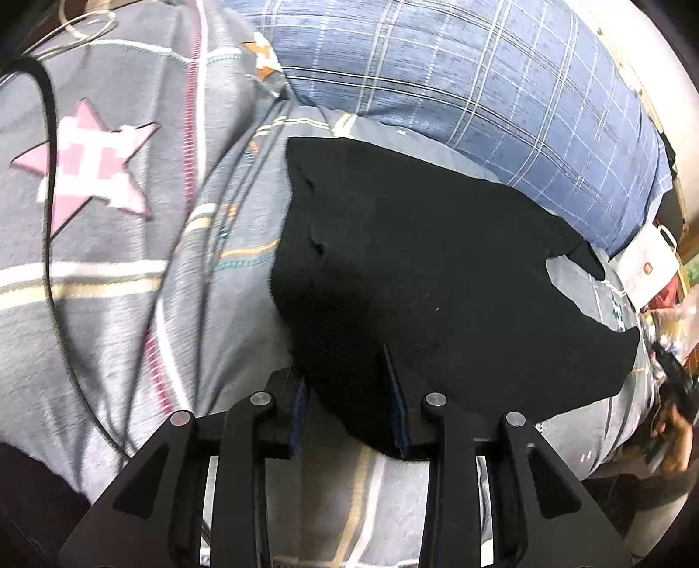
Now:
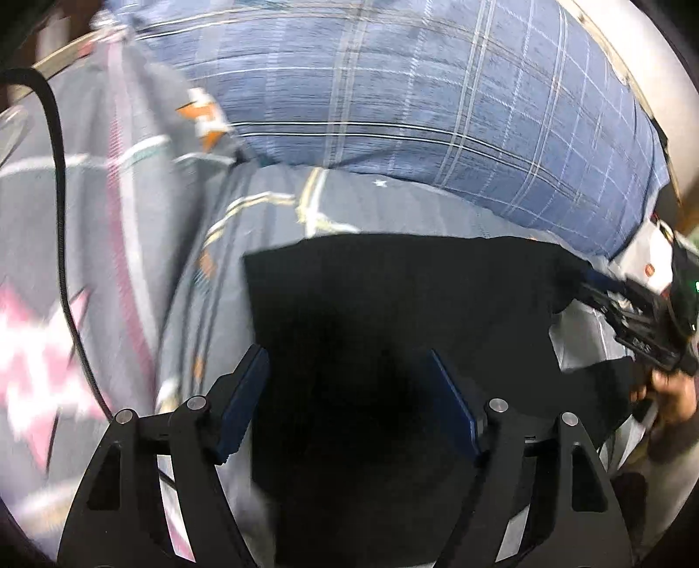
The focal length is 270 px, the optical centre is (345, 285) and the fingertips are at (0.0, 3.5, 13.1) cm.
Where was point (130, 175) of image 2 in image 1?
[206, 69]
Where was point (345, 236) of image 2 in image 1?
[367, 144]
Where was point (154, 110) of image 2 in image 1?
[230, 33]
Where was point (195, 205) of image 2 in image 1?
[250, 107]
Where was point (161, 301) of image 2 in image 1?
[216, 152]
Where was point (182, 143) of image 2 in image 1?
[245, 65]
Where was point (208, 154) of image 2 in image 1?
[262, 81]
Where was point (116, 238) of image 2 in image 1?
[188, 104]
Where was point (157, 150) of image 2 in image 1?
[232, 56]
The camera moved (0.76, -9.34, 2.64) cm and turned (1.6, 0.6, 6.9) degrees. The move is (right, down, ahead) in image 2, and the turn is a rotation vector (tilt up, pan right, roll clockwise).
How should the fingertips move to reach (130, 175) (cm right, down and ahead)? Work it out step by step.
Match in image 1: (206, 69)
Lens distortion: too large to triangulate
Depth ≈ 13.6 cm
Right of the camera ≈ -15.5 cm
Down from the camera ≈ -8.0 cm
Offset = (right, down, depth) − fingertips = (-15.5, -8.0, 13.6) − (0.0, 3.5, 13.1) = (-15.5, -11.5, 0.5) cm
Would the fingertips close on that exact spot? no
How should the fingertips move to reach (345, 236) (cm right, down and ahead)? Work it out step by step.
Match in image 1: (367, 144)
Lens distortion: too large to triangulate
Depth ≈ 21.6 cm
Right of the camera = (x − centre x) × depth / focal length = (345 − 345) × 21.6 / 270 = 0.0 cm
Down from the camera = (y − centre y) × depth / focal length = (236 − 285) × 21.6 / 270 = -3.9 cm
Offset = (right, down, depth) − fingertips = (0.0, -3.9, 21.6) − (0.0, 3.5, 13.1) = (0.0, -7.4, 8.5) cm
Would the fingertips close on that exact spot? no
